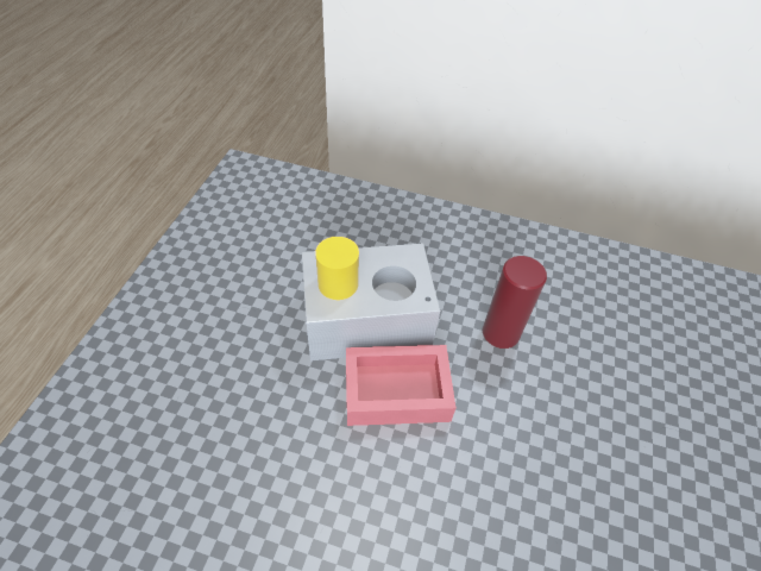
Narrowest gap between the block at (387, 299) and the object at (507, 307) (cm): 4.8 cm
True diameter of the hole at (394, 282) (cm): 3.6 cm
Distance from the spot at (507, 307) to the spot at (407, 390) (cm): 10.3 cm
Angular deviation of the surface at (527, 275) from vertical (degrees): 90 degrees
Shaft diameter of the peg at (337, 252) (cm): 3.3 cm
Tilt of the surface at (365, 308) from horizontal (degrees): 0 degrees
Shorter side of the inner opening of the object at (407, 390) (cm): 3.9 cm
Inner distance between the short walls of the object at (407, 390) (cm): 6.5 cm
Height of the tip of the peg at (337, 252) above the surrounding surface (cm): 3.8 cm
